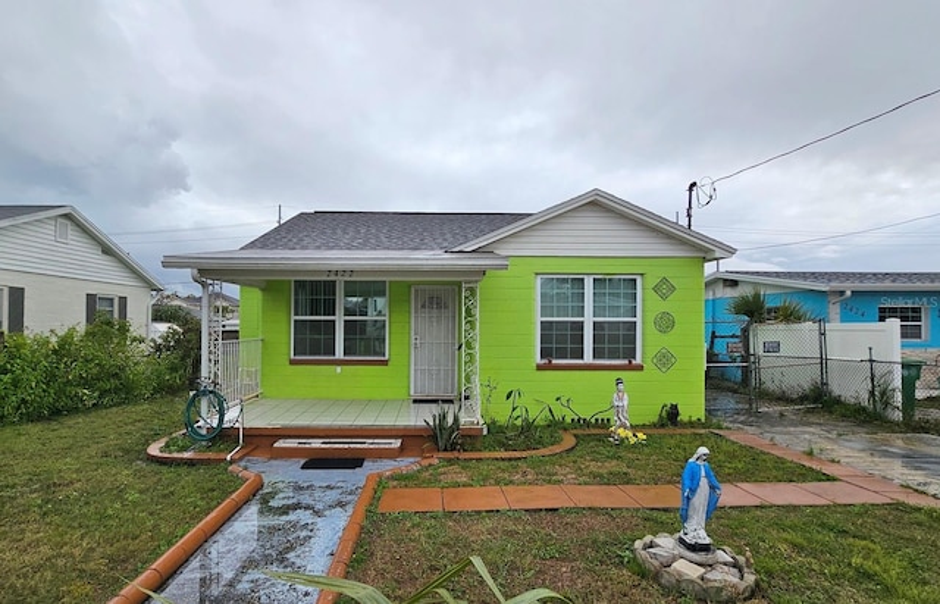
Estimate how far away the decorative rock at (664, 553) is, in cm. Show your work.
Opposite edges: (646, 548), (678, 558)
True span ≈ 22.8 cm
Span in the image = √((678 − 646)² + (558 − 548)²) = 34 px
Focal length ≈ 470 px
Depth = focal length × true span ÷ span in the image = 470 × 22.8 ÷ 34 = 315.2 cm
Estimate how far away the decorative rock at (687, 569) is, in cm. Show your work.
Opposite edges: (672, 563), (701, 576)
True span ≈ 20.7 cm
Span in the image = √((701 − 672)² + (576 − 563)²) = 32 px
Depth = focal length × true span ÷ span in the image = 470 × 20.7 ÷ 32 = 304.0 cm
